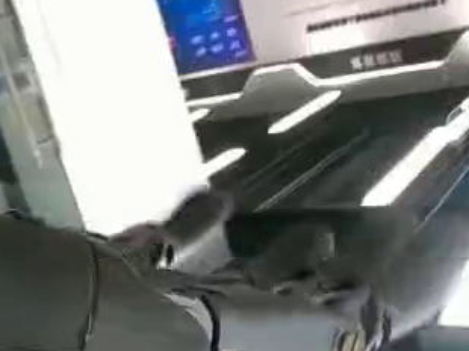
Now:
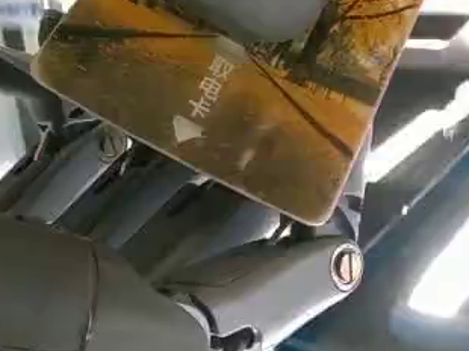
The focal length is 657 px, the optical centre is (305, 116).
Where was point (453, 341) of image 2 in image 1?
out of view
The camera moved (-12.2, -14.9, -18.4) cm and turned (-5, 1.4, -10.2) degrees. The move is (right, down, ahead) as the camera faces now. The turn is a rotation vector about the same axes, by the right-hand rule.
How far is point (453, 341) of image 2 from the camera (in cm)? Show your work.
Match in image 1: out of view, so can't triangulate
Estimated depth ≈ 263.2 cm
